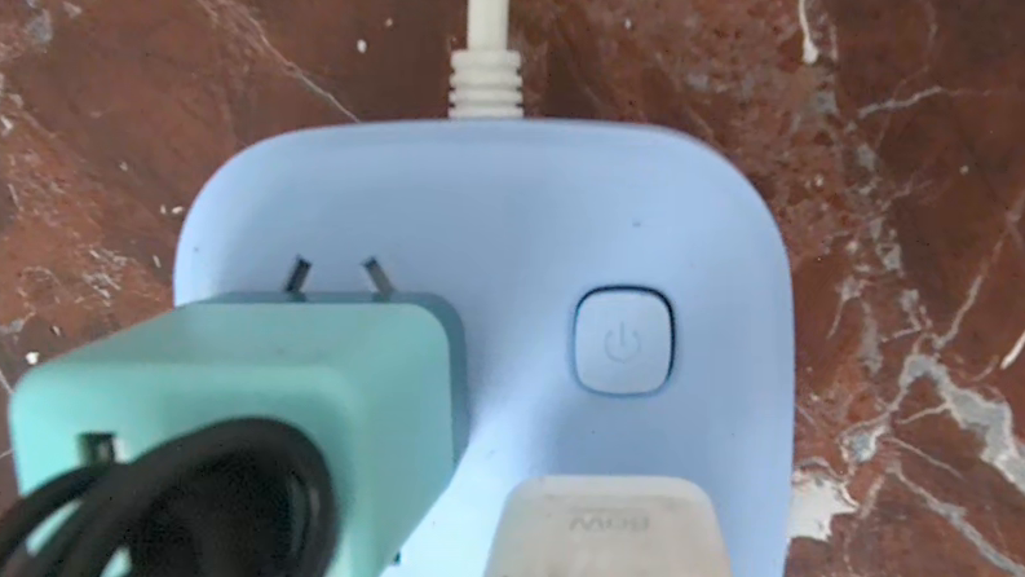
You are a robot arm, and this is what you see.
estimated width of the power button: 0.6 inches
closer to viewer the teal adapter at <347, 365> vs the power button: The teal adapter
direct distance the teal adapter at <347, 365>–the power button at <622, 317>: 1.8 inches
